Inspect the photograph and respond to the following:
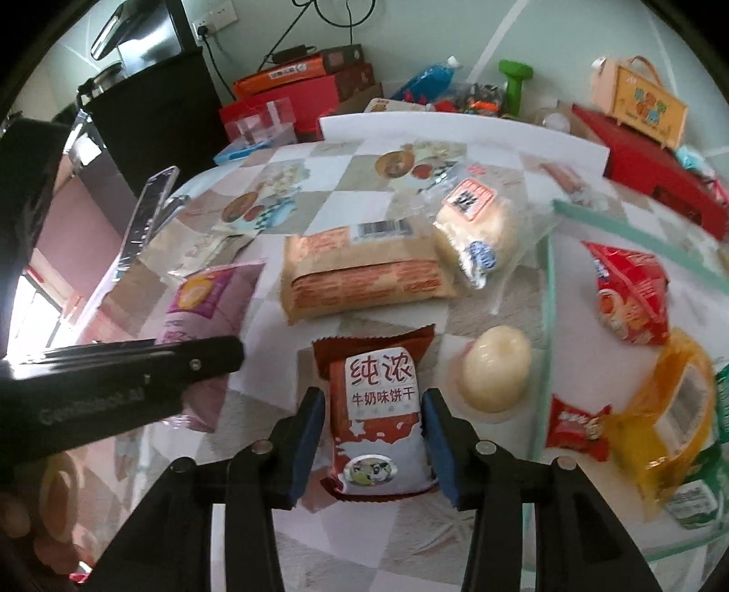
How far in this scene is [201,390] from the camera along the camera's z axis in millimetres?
107

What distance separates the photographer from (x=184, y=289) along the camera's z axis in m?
0.130

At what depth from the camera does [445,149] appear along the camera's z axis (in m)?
0.256

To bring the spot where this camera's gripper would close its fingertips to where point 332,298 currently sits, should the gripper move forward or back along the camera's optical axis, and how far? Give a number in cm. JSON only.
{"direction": "forward", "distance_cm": 2.6}

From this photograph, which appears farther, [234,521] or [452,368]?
[452,368]

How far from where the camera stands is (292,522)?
11.1 cm

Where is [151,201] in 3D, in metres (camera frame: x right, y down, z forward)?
(-0.286, -0.158, 0.261)

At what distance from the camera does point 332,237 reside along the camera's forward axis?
15.4 cm

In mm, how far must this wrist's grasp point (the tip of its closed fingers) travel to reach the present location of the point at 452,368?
47

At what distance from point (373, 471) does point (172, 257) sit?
0.900 feet

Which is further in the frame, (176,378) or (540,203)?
(540,203)

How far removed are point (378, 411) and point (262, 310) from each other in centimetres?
12.1

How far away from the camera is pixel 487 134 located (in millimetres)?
268

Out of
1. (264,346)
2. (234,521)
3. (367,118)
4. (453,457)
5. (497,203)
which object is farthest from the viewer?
(367,118)

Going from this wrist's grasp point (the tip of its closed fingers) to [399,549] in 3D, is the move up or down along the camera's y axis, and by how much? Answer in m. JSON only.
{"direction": "down", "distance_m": 0.070}

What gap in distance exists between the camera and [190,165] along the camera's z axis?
439mm

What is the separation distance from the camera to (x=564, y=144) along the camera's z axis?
233 mm

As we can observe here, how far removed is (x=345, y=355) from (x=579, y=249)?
192 mm

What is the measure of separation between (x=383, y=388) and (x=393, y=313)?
69 mm

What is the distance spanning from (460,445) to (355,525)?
0.248 ft

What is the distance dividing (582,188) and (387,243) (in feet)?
0.783

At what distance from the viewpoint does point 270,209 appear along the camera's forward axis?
25.2cm

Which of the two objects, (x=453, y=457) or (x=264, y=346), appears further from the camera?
(x=264, y=346)

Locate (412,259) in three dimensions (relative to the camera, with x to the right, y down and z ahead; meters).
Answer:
(0.024, -0.034, 0.150)

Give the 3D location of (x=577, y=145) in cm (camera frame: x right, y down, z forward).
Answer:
(26.1, -22.0, 22.6)

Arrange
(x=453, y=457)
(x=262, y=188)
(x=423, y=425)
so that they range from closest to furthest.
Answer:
(x=453, y=457) → (x=423, y=425) → (x=262, y=188)

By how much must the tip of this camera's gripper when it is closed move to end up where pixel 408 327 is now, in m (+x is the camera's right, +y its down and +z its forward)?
(0.022, -0.033, 0.032)
